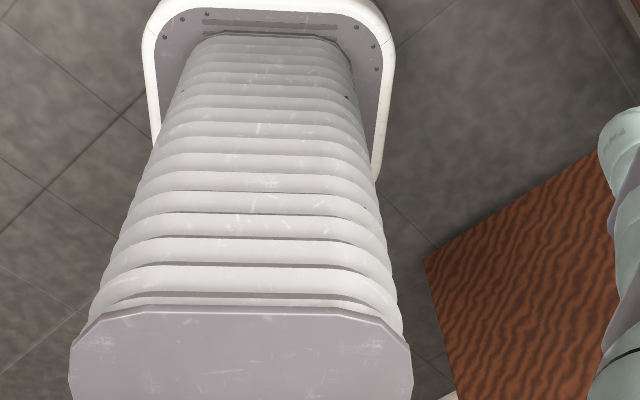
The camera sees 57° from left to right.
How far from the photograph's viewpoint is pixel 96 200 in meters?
1.573

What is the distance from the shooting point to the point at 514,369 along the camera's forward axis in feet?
4.053

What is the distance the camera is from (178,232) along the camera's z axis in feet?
1.959

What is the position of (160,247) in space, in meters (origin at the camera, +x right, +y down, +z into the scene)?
(-0.154, 0.046, 0.568)

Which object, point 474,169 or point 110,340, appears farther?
point 474,169

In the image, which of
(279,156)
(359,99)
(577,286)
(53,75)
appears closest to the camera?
(279,156)

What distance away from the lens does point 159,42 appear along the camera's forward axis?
106.4 centimetres

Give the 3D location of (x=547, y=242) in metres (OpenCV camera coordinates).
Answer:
(0.536, 0.100, 1.385)

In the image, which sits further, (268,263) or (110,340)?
(268,263)

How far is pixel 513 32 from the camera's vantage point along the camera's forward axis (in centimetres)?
133.9

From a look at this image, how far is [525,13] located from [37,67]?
3.660 ft

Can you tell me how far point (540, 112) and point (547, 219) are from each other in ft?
0.876

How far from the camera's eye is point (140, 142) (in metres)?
1.474

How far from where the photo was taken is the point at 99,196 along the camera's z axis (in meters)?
1.565

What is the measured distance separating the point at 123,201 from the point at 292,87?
34.26 inches

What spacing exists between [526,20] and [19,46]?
1.142 metres

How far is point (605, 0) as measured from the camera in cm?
130.3

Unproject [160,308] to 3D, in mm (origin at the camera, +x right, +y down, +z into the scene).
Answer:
(-134, 91, 492)

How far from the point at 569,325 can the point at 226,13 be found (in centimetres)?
91.5

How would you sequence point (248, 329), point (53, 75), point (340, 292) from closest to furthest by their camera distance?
point (248, 329) → point (340, 292) → point (53, 75)

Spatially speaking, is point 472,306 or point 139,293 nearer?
point 139,293

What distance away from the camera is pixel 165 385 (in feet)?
1.782

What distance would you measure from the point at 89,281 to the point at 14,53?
0.706 m
